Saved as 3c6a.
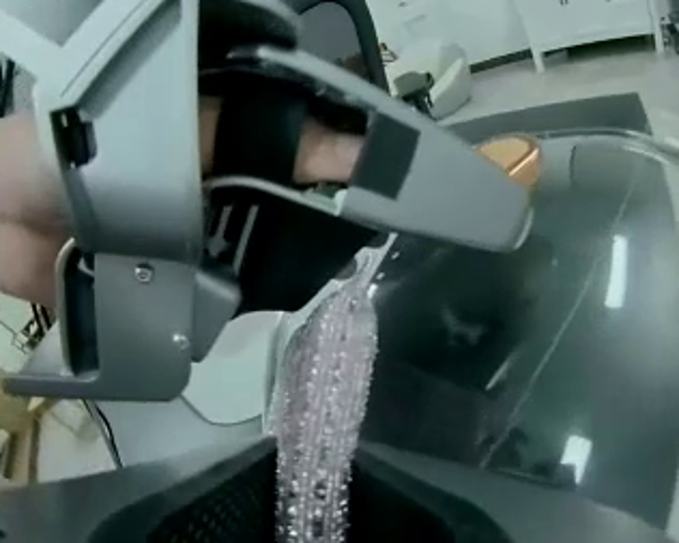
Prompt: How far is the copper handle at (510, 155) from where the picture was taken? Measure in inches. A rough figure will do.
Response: 5 in

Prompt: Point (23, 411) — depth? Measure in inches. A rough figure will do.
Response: 86 in

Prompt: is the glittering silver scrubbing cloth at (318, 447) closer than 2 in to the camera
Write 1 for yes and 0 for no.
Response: 0

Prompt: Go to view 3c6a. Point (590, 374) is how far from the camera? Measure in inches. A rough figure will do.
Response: 5 in

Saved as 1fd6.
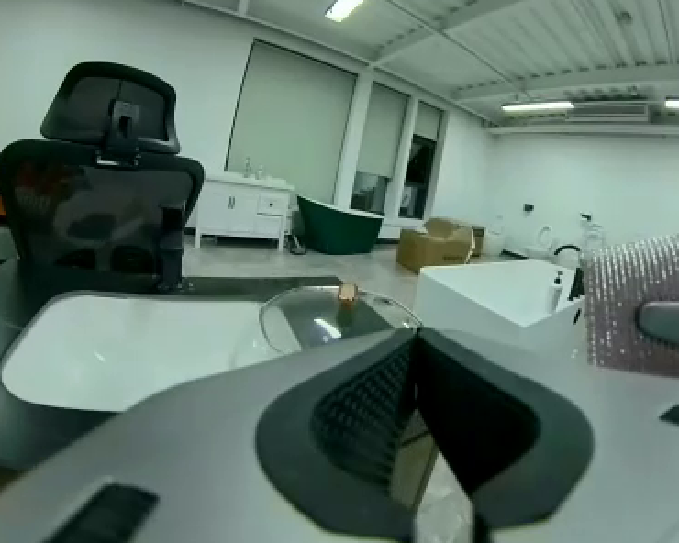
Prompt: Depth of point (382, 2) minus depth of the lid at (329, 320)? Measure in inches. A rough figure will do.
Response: 55 in

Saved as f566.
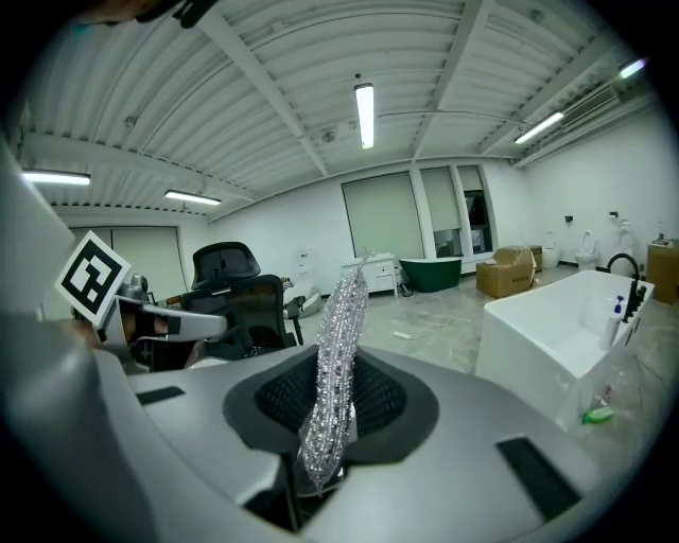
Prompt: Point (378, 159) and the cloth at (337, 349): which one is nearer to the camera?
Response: The cloth at (337, 349)

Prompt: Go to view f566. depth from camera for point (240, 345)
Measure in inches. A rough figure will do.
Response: 19 in

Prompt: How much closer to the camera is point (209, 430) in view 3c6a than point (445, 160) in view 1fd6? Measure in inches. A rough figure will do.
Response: 164 in

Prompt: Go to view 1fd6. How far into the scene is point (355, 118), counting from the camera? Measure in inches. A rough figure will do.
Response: 142 in

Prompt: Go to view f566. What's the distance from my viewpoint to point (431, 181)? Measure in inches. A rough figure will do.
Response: 121 in

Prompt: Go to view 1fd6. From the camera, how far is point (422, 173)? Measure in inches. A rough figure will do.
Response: 181 in

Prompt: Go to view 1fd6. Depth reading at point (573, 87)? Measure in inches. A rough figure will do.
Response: 83 in

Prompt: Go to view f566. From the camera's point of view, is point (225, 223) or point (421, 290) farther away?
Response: Point (225, 223)

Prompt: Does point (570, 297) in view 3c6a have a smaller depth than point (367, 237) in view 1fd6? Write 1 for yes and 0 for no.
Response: 1

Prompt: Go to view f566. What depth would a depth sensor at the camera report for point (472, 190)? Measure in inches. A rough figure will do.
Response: 114 in

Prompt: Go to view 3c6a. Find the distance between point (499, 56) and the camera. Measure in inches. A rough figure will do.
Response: 98 in

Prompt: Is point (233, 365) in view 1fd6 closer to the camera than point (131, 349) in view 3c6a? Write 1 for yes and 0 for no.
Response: 0

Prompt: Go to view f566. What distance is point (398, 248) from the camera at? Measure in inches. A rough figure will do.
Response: 132 in

